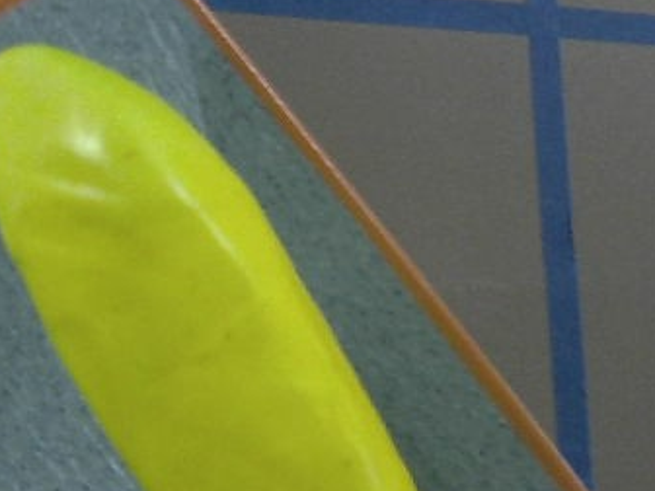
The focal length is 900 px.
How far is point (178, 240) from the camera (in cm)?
15.7
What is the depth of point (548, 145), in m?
0.273
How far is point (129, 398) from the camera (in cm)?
16.0
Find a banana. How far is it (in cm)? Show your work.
Location: (192, 336)
Edge pixels: (135, 472), (350, 366)
Size in pixels = √((350 − 135)² + (472 − 366)²) = 240 px
True size ≈ 4.3 cm
Depth = focal length × true size / size in pixels = 900 × 4.3 / 240 = 16.1 cm
